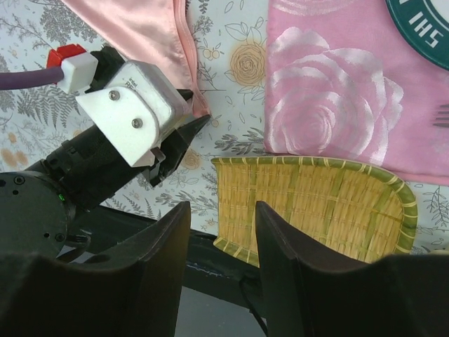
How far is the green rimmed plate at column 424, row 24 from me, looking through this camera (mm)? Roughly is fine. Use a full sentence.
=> The distance from the camera to the green rimmed plate at column 424, row 24 is 208 mm.
